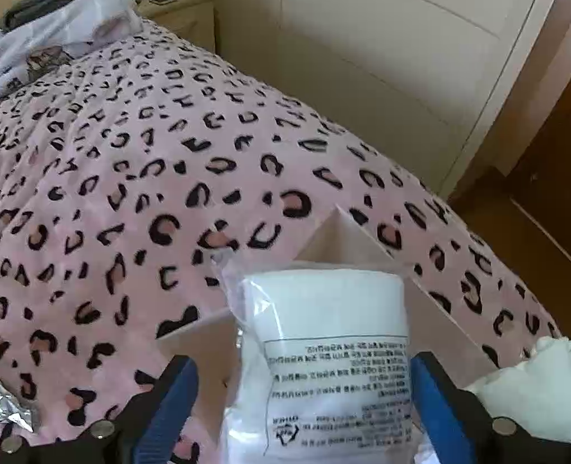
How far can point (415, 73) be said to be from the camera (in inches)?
32.29

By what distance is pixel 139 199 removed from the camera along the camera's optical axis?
37.0 centimetres

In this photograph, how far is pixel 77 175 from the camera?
1.328 feet

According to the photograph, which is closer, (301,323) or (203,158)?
(301,323)

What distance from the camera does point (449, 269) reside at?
355 mm

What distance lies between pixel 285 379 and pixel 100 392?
0.809 ft

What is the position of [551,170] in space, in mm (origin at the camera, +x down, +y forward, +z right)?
(-256, 979, 966)

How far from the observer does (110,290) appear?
306 millimetres

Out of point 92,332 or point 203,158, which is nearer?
point 92,332

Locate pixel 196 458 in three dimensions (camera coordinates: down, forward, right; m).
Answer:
(0.187, 0.237, -0.078)

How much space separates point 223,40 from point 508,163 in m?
1.363

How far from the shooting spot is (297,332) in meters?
0.095

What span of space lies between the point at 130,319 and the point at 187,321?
0.185ft

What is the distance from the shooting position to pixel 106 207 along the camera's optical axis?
36.7cm

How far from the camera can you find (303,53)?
1.118 m

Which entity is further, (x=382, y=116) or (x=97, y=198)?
(x=382, y=116)

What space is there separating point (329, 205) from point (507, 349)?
26.1 cm

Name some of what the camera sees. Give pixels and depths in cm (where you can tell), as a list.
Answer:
- printed label (325,385): 9.0 cm
- open cardboard box (352,239)
- nightstand (179,6): 119.9 cm
